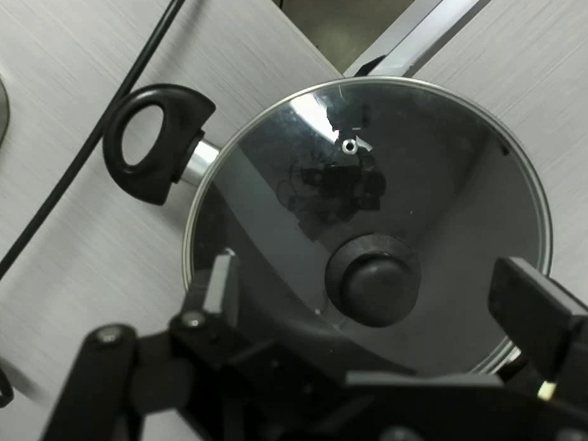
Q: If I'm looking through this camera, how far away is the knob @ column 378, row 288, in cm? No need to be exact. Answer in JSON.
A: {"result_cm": 28}
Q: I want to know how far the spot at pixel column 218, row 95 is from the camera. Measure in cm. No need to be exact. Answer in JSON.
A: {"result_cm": 40}
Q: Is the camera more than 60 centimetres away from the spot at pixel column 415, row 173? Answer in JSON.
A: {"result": false}
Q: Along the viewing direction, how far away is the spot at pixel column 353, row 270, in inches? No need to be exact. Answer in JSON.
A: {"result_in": 11}
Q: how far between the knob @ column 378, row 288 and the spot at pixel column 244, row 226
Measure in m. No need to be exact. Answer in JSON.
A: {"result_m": 0.11}
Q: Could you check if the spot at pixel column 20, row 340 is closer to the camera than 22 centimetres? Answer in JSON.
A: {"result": false}
